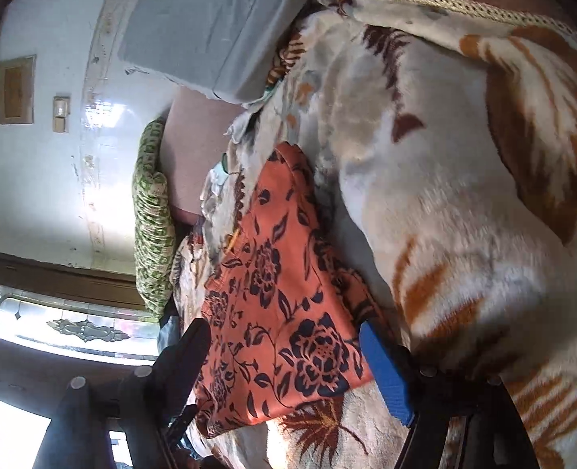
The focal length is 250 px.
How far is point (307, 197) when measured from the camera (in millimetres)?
209

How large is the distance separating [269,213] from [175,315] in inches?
32.52

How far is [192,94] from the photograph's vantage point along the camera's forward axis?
0.504m

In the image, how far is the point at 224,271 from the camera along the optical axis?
1.213 feet

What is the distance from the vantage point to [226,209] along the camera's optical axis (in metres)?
0.534

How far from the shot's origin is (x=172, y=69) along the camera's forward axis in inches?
14.81

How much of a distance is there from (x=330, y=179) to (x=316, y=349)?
14.0 centimetres

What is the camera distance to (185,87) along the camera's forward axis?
19.91 inches

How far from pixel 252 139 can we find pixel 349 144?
0.328m

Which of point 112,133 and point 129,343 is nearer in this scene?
point 112,133

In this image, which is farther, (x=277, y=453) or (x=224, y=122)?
(x=224, y=122)

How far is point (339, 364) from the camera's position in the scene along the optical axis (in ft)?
0.483

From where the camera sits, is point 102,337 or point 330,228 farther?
point 102,337

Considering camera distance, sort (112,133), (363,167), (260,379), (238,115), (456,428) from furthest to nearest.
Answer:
(112,133)
(238,115)
(260,379)
(363,167)
(456,428)

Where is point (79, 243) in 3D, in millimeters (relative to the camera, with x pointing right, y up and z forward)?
(-1333, -28, 1163)

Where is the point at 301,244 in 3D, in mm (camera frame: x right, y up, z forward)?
(10, -8, 195)

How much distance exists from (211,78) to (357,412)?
490 mm

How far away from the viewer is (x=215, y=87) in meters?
0.359

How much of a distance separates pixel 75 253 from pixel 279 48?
67.63 inches

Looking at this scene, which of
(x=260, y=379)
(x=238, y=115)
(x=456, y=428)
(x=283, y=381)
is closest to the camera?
(x=456, y=428)

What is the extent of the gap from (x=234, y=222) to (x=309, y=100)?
0.276 meters

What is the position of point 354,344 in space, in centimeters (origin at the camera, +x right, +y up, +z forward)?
(4.1, -6.7, 13.8)

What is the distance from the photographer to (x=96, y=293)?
119.5cm
